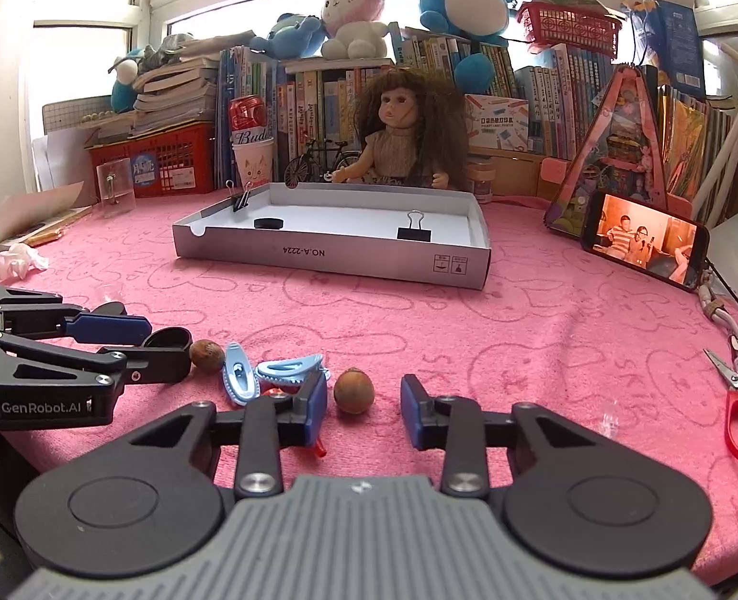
**Question:** Is the point at (637, 324) further away from the camera than the brown nut near (353, 389)? Answer yes or no.
**Answer:** Yes.

**Question:** Which has the larger distance to the camera, the point at (360, 366) or the point at (514, 104)? Reply in plain English.
**Answer:** The point at (514, 104) lies farther out.

**Question:** Report the depth value at the point at (63, 270). (in centimeters) Reply in plain English.
**Answer:** It's about 31.2 cm away.

